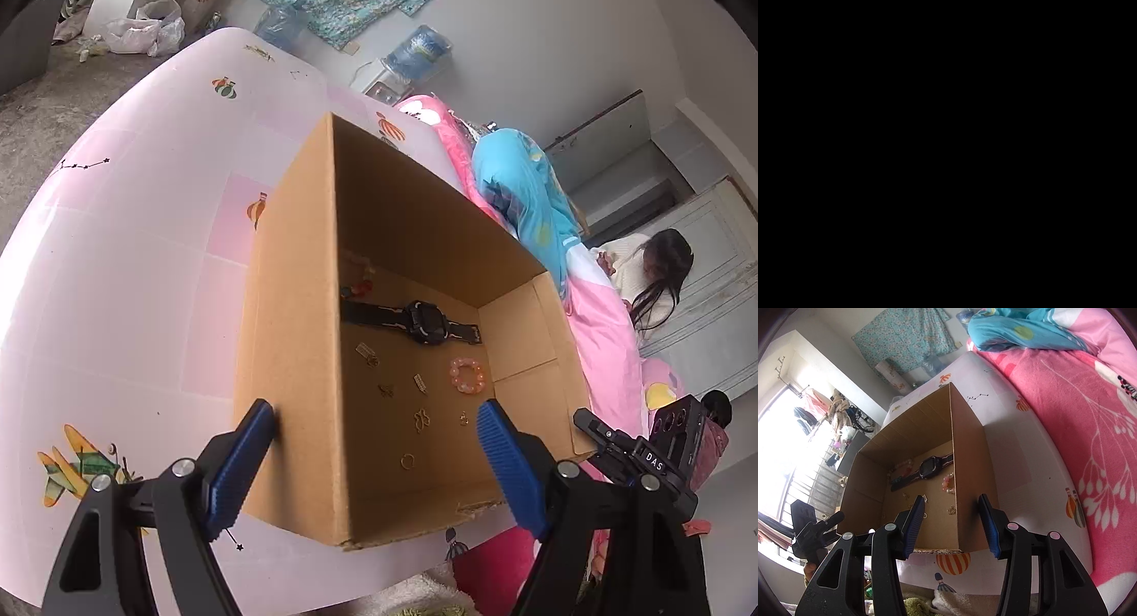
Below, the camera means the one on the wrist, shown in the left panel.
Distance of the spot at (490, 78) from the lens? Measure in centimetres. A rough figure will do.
164 cm.
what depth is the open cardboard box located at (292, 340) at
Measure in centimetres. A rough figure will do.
12 cm.
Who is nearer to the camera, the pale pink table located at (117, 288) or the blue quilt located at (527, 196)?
The pale pink table.
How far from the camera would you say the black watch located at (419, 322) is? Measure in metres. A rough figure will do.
0.26 m.
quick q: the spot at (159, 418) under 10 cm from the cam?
No.
